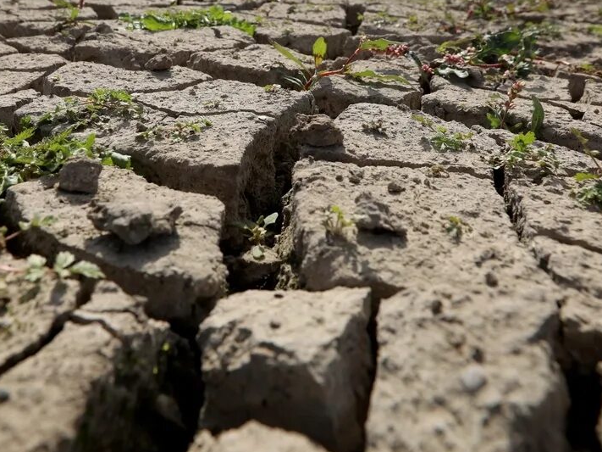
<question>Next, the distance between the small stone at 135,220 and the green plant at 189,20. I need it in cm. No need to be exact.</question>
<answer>65</answer>
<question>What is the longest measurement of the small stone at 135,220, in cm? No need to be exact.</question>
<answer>7</answer>
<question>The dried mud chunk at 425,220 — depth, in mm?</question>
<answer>586</answer>
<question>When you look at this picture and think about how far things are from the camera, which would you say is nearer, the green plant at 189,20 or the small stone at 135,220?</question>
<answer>small stone</answer>
